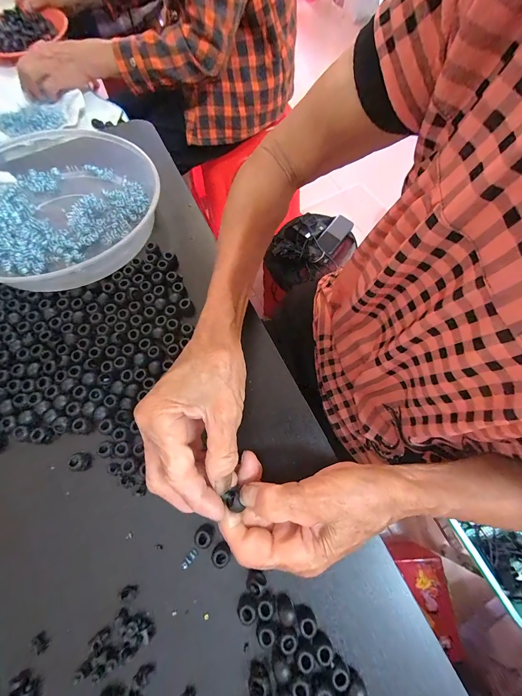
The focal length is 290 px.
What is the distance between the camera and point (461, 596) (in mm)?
852

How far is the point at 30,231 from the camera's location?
1.094 feet

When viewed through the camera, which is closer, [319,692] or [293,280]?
[319,692]

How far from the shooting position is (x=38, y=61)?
0.54 metres

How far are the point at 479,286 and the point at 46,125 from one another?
0.77 metres

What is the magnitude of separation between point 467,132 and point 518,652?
1.11 metres

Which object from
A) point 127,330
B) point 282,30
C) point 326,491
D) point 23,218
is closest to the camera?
point 326,491

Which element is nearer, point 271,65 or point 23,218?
point 23,218

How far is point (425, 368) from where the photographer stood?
249 millimetres

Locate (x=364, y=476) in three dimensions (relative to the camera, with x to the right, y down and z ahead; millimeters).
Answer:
(71, 89, 201)

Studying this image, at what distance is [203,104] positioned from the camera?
69.7cm

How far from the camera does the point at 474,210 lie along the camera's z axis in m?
0.17

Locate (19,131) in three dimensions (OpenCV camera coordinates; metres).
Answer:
(-0.465, -0.416, 0.560)

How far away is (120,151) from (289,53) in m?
0.62

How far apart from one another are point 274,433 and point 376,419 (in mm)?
133

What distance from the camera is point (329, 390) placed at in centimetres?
37.9

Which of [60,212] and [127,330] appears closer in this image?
[127,330]

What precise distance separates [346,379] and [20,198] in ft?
1.50

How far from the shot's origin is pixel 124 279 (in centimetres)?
31.9

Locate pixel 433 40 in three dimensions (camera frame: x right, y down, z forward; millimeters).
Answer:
(105, -187, 177)

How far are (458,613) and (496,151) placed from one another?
1.15m

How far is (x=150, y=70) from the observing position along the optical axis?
0.57 metres

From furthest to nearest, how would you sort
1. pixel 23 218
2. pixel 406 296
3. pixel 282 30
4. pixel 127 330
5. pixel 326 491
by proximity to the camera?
pixel 282 30 > pixel 23 218 > pixel 127 330 > pixel 406 296 > pixel 326 491
